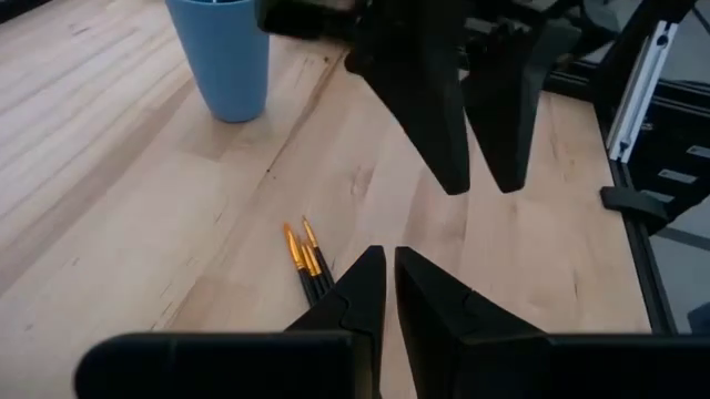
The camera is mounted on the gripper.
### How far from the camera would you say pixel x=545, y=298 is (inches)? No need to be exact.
11 in

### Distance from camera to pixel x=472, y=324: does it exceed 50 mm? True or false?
True

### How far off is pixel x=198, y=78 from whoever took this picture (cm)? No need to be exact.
32 cm

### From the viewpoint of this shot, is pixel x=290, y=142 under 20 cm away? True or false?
False

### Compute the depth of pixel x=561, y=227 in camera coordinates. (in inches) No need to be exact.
13 in

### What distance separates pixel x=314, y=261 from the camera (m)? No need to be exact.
0.27 m

